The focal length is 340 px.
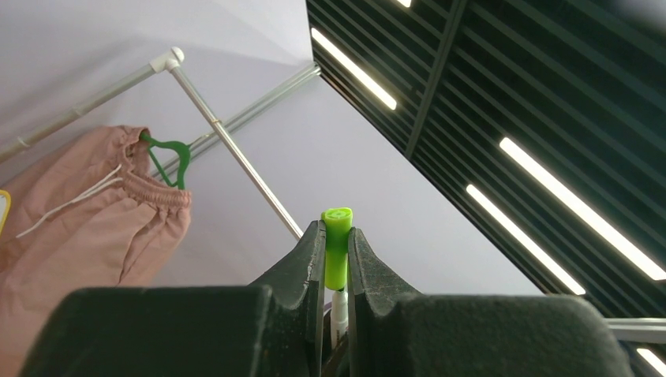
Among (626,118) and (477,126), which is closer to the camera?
(626,118)

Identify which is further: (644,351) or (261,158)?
(644,351)

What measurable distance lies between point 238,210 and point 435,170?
2.520 meters

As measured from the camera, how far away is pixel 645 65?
1403 mm

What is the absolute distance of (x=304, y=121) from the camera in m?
1.048

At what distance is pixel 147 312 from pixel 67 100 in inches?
32.51

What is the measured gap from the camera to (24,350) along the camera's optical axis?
482 millimetres

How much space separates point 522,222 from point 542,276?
509 millimetres

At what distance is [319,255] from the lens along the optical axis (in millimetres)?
108

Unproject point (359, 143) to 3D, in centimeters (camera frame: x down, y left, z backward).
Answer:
(-13.4, -7.9, -101.5)

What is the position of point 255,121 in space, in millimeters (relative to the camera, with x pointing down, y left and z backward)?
(-207, 239, -1055)

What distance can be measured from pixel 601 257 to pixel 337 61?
103.64 inches

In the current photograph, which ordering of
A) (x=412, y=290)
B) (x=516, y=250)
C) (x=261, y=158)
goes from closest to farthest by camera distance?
1. (x=412, y=290)
2. (x=261, y=158)
3. (x=516, y=250)

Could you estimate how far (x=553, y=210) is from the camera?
2.195 metres

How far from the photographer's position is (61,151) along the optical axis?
2.315 feet

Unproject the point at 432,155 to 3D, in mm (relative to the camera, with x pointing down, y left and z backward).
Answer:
(-295, -901, -3059)

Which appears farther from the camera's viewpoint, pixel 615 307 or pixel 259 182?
pixel 615 307

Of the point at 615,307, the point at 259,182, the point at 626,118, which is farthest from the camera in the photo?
the point at 615,307

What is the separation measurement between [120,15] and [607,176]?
2.219 m

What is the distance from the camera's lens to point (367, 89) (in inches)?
125.52

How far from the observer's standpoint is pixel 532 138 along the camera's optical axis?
2052 mm

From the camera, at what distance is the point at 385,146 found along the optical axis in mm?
1009

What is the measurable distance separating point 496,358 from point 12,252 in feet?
2.636
